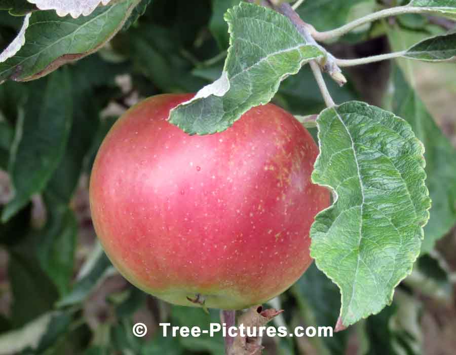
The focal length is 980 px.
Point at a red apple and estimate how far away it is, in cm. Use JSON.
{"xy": [205, 204], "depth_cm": 30.7}
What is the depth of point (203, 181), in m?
0.308
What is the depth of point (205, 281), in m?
0.320
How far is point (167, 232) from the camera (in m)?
0.311
